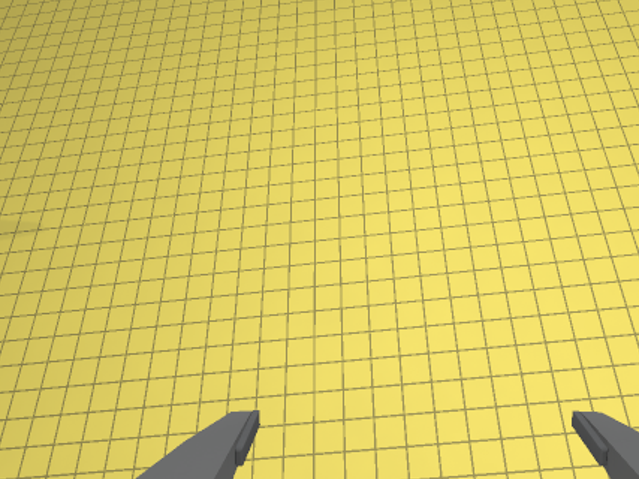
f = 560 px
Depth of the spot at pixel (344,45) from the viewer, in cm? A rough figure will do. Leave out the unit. 67
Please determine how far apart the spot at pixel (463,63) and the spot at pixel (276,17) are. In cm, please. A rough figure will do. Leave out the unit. 25
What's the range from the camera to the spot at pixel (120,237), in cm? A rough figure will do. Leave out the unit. 59
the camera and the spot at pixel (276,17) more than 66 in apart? No.
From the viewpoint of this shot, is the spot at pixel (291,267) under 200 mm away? No.
